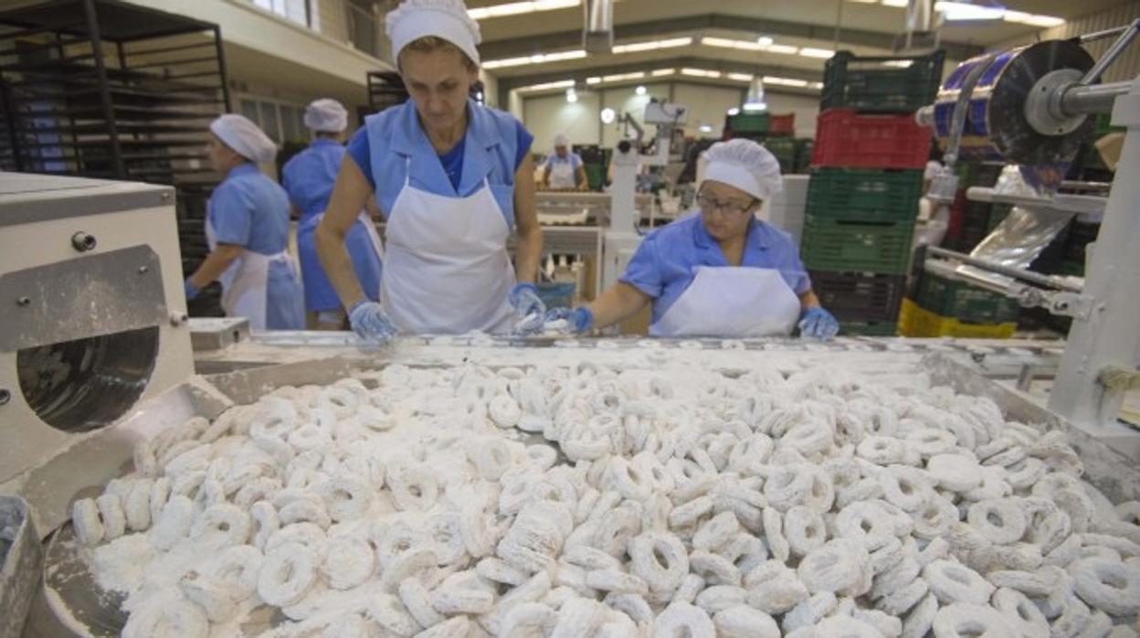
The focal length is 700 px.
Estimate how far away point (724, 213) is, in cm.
210.7
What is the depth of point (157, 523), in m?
1.279
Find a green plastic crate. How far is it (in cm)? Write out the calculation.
Location: (864, 194)
Opposite edges: (807, 193), (922, 196)
Span in the image = √((922 - 807)² + (196 - 193)²) = 115 px
Physical span ≈ 57.8 cm
Depth = focal length · physical span / span in the image = 700 · 57.8 / 115 = 351.8 cm
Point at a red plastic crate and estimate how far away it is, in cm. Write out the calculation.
Location: (870, 141)
Opposite edges: (815, 137), (929, 145)
Span in the image = √((929 - 815)² + (145 - 137)²) = 114 px
Physical span ≈ 56.8 cm
Depth = focal length · physical span / span in the image = 700 · 56.8 / 114 = 348.8 cm
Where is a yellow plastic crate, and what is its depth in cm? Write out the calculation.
Location: (947, 325)
Opposite edges: (899, 318), (1012, 334)
Span in the image = √((1012 - 899)² + (334 - 318)²) = 114 px
Physical span ≈ 61.4 cm
Depth = focal length · physical span / span in the image = 700 · 61.4 / 114 = 377.0 cm
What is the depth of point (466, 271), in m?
2.144
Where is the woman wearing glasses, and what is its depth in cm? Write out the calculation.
Location: (716, 265)
Opposite edges: (570, 331), (780, 230)
Span in the image = √((780 - 570)² + (331 - 230)²) = 233 px
Physical span ≈ 70.0 cm
Depth = focal length · physical span / span in the image = 700 · 70.0 / 233 = 210.3 cm
